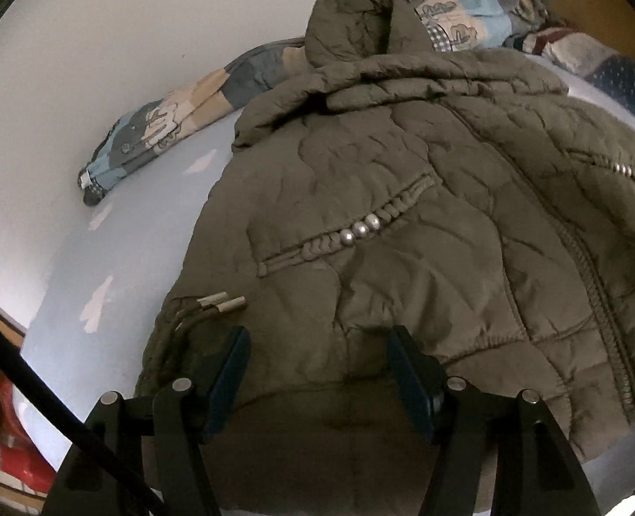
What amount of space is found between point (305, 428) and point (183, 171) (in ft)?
1.61

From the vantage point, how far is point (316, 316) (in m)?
0.14

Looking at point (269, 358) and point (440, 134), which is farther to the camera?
point (440, 134)

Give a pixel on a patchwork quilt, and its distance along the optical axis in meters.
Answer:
(164, 122), 0.598 meters

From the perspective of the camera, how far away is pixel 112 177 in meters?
0.64

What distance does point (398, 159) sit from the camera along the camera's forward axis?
0.605 ft

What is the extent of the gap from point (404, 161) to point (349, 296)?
110 millimetres

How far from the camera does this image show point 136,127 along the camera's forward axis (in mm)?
623

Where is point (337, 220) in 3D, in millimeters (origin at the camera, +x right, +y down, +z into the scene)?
(13, -24, 171)

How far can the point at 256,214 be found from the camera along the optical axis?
202 mm

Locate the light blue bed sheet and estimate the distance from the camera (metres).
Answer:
(103, 240), 0.417 metres

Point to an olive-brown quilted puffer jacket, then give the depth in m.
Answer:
(408, 240), 0.145 m

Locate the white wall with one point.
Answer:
[82,57]

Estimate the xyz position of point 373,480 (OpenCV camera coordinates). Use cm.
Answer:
(2.3, 9.0, 7.9)

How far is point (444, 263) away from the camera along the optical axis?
12.8 centimetres

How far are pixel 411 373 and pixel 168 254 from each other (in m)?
0.28

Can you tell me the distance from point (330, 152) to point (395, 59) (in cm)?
17.3

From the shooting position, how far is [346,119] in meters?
0.25

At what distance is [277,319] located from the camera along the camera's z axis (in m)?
0.14

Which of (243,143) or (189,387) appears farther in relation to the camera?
(243,143)

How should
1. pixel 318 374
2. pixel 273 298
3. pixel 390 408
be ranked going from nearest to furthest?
pixel 390 408 < pixel 318 374 < pixel 273 298
